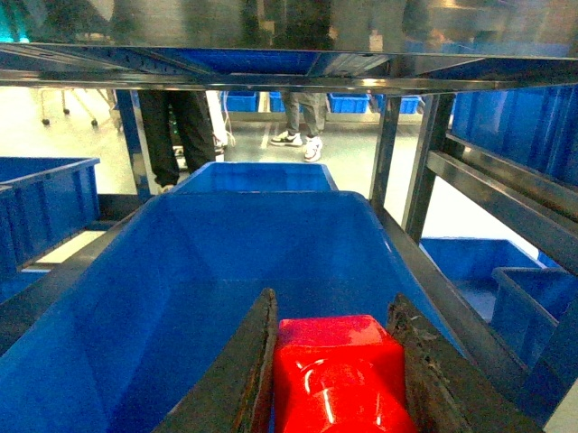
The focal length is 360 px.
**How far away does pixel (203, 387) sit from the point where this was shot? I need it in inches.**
Maybe 3 inches.

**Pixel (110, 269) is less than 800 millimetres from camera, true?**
Yep.

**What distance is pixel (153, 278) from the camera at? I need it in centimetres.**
I'd estimate 50 centimetres.

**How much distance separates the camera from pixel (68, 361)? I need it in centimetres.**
It's roughly 31 centimetres from the lens.

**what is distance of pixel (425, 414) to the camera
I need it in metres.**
About 0.08 metres from the camera.

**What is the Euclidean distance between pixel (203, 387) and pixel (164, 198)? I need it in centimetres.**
Close to 54 centimetres.

